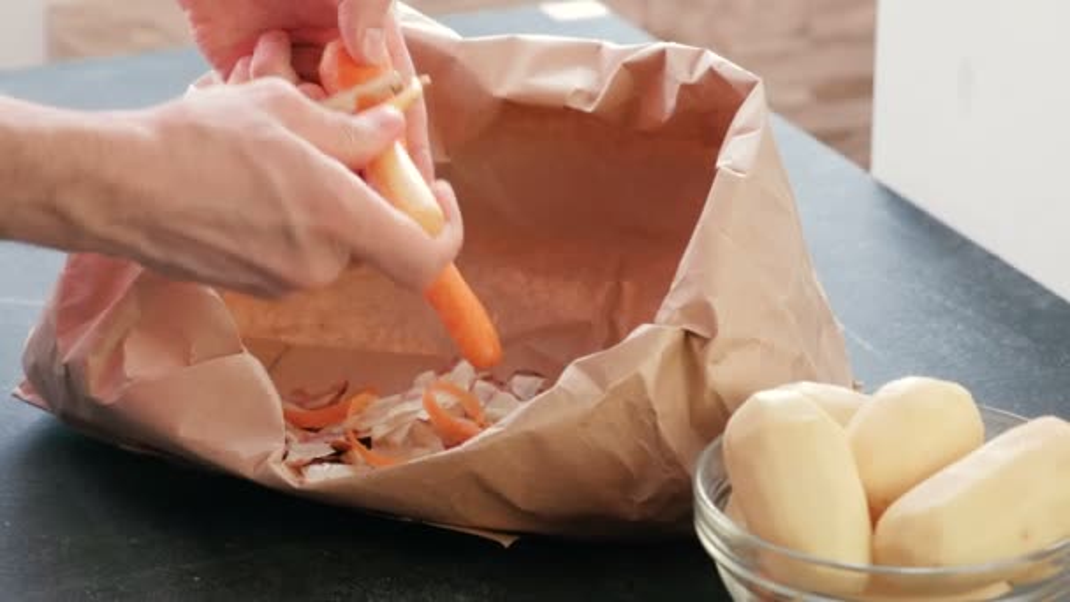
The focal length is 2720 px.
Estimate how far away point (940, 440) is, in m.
1.127
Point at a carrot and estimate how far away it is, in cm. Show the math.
Pixel: (423, 213)
Edges: (335, 41), (490, 365)
Size in pixels = sqrt((490 - 335)^2 + (365 - 41)^2) = 359 px
True size ≈ 17.4 cm
Distance = focal length * true size / size in pixels = 2720 * 17.4 / 359 = 131.8 cm
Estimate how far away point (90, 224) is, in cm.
114.2
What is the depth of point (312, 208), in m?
1.142
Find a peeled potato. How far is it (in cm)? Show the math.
Pixel: (799, 488)
Edges: (757, 393), (845, 592)
Size in pixels = sqrt((845 - 757)^2 + (592 - 393)^2) = 218 px
True size ≈ 8.8 cm
Distance = focal length * true size / size in pixels = 2720 * 8.8 / 218 = 109.8 cm
